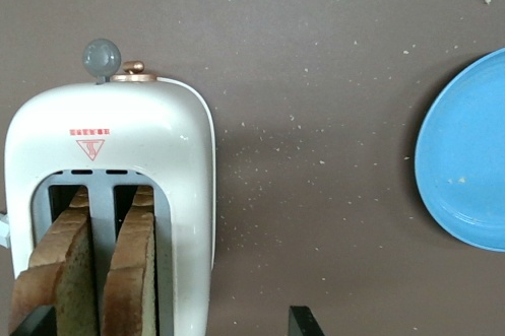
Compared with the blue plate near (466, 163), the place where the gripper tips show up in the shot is lower.
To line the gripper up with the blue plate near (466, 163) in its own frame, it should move 27 cm to the right and 4 cm up.
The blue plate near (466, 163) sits 35 cm from the gripper's fingertips.
